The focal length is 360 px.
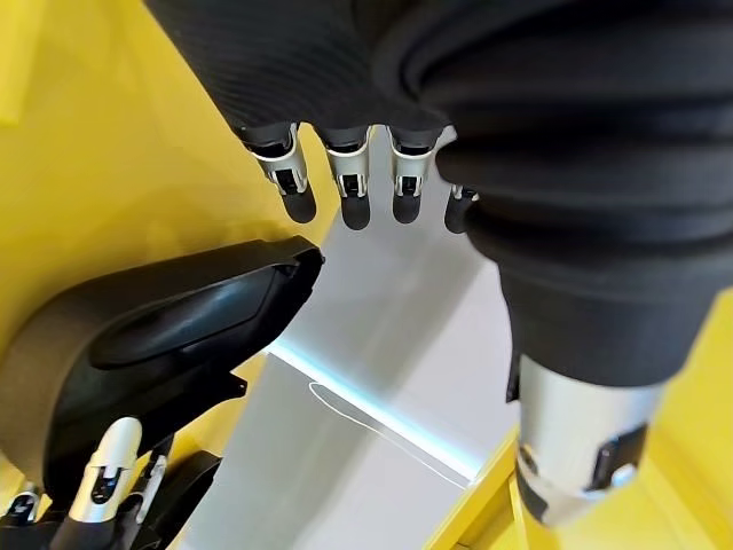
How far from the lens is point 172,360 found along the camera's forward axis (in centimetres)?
30.1

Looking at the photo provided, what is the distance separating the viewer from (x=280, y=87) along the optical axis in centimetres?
7.7

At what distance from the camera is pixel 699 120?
0.039 meters

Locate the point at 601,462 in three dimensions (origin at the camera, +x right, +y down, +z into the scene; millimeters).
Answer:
(42, 31, 67)

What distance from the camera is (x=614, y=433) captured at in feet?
0.209

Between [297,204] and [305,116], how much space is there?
0.086m

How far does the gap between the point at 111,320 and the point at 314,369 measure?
2.010 ft

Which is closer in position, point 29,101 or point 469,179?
point 469,179

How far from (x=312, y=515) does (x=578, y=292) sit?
0.941 m

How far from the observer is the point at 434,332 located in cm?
70.8

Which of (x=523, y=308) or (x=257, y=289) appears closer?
(x=523, y=308)

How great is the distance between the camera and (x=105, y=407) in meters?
0.250

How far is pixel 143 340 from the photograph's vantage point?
0.261 m

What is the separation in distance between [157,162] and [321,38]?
165mm

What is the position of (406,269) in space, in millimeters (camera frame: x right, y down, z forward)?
(61, -49, 686)

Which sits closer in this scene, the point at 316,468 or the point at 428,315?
the point at 428,315

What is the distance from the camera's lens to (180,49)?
0.072m

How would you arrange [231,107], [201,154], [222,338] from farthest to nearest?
[222,338] → [201,154] → [231,107]

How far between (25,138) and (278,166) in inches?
3.63

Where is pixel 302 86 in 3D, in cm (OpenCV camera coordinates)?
(-1.5, -4.4, 7.6)

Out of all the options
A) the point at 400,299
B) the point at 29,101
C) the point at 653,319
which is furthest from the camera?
the point at 400,299

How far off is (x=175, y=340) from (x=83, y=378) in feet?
0.245

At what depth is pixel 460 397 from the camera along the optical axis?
0.734 m
